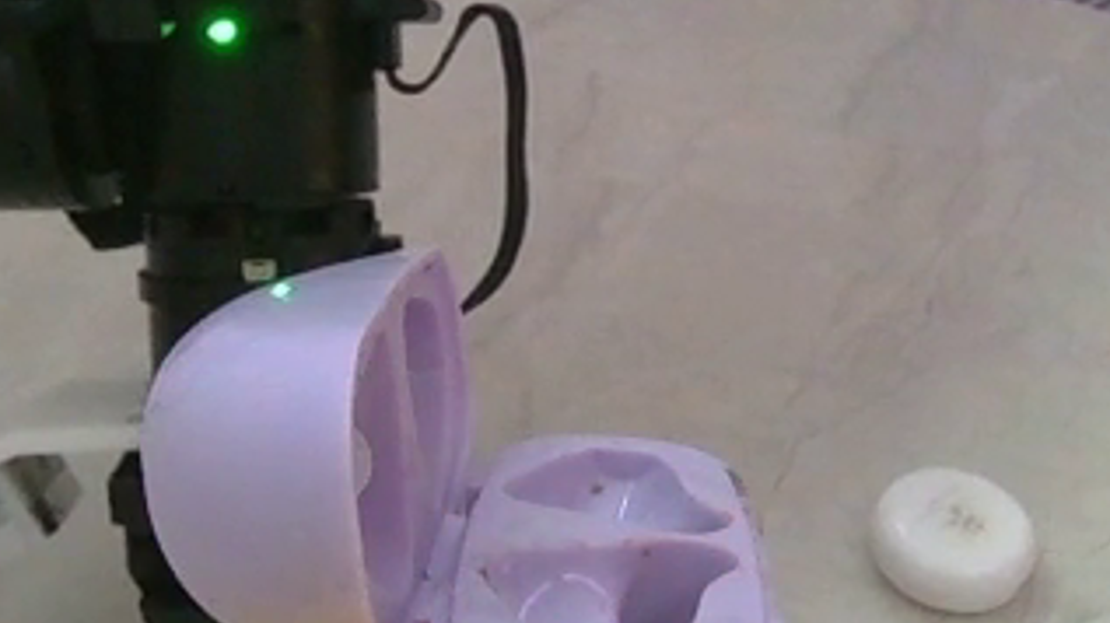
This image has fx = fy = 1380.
Relative to the white disc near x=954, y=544, is steering to the right a move away from or toward it?
Toward
Which side edge, left or right, would the white disc leave the frame through if it took the longest horizontal path out?
Left
